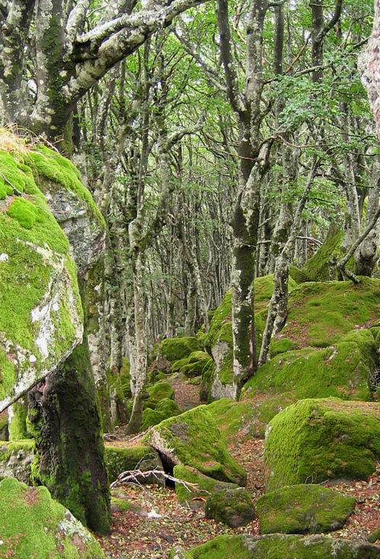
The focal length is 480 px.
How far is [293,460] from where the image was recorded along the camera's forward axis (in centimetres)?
744

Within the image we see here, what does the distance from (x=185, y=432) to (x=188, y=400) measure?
27.0 ft

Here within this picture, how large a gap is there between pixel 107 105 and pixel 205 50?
8.15 m

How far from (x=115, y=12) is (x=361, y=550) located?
7694mm

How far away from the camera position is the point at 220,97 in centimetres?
1784

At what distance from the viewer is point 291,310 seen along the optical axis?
15.8 meters

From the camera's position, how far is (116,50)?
6.36m

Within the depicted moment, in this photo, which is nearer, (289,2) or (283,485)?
(283,485)

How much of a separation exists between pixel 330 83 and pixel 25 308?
895 centimetres

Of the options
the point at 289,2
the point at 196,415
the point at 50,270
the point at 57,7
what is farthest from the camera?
the point at 289,2

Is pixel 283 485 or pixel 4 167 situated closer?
pixel 4 167

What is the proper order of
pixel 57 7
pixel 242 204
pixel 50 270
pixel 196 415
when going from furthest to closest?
1. pixel 242 204
2. pixel 196 415
3. pixel 57 7
4. pixel 50 270

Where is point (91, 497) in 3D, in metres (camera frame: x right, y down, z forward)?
(-1.24, 2.72, 5.87)

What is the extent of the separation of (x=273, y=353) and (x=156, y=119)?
8.03 m

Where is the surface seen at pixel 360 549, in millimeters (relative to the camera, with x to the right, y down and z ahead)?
(1577, 2494, 4290)

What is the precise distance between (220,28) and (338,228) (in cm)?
1171

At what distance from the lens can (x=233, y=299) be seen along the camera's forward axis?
12.6 metres

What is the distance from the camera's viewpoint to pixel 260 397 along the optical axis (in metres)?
12.0

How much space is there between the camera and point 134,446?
9.23 m

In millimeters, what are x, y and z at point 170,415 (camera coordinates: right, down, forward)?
(-562, 3908, 13521)

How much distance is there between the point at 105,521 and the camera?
6.02 meters

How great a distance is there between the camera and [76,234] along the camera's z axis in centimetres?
531

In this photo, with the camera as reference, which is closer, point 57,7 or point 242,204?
point 57,7
